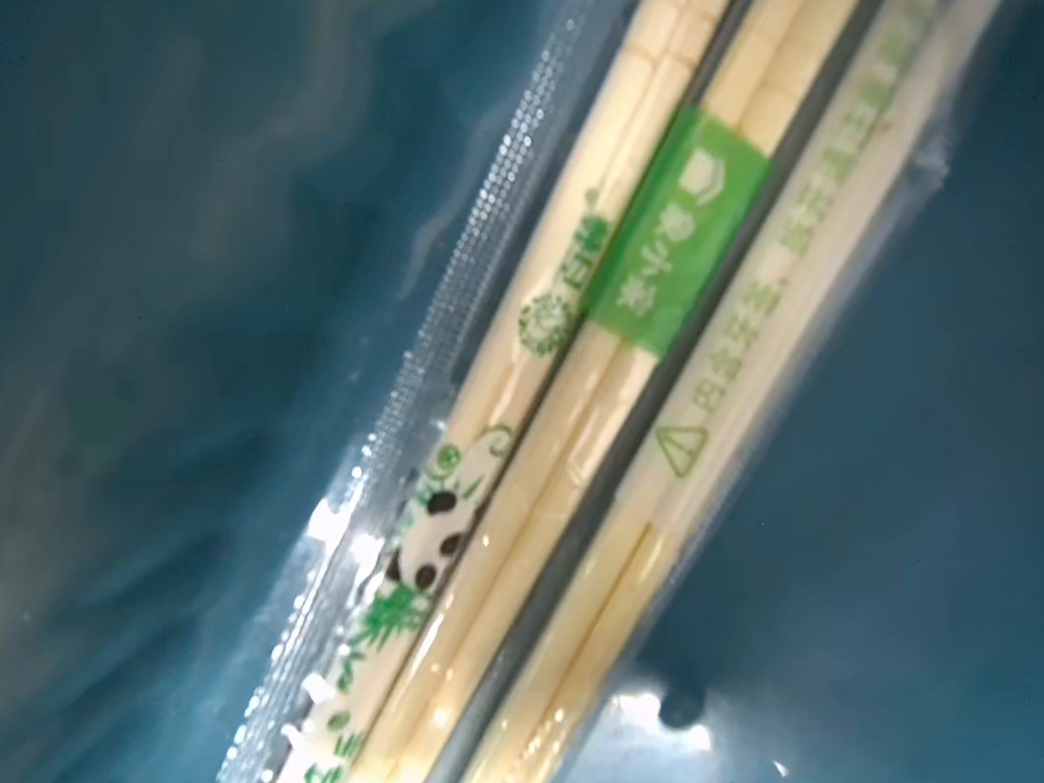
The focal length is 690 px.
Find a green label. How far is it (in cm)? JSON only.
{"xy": [705, 175], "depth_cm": 8.5}
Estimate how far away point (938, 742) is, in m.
0.107
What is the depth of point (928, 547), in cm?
10.1
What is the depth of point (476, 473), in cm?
9.3
